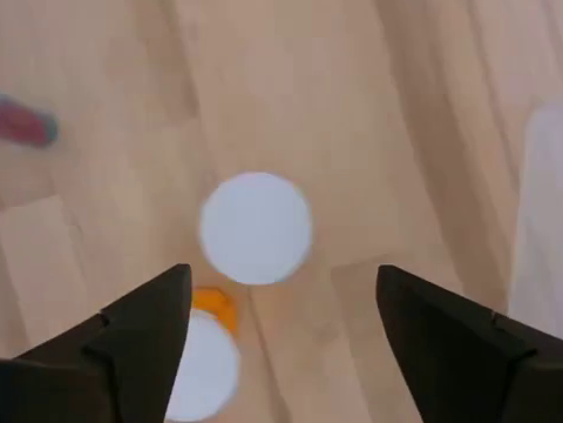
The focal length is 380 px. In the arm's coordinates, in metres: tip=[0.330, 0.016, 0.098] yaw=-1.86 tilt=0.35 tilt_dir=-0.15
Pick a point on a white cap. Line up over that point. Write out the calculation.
White cap: pixel (256, 229)
Going straight down, the gripper lands at: (285, 260)
Offset right in the picture ≈ -0.012 m
Offset up in the picture ≈ 0.012 m
Picture right, in the arm's axes = (cos(yaw), sin(yaw)) = (cos(-1.86), sin(-1.86)) = (-0.285, -0.958)
Picture up, in the arm's axes = (-sin(yaw), cos(yaw)) = (0.958, -0.285)
Move = offset right * picture right + offset up * picture up = -0.012 * (-0.285, -0.958) + 0.012 * (0.958, -0.285) = (0.015, 0.008) m
Goal = tip + move = (0.330, 0.016) + (0.015, 0.008) = (0.345, 0.024) m
Distance to move = sqrt(0.015^2 + 0.008^2) = 0.017 m
Lined up before the move (within 0.02 m)? 0.017 < 0.02, so yes
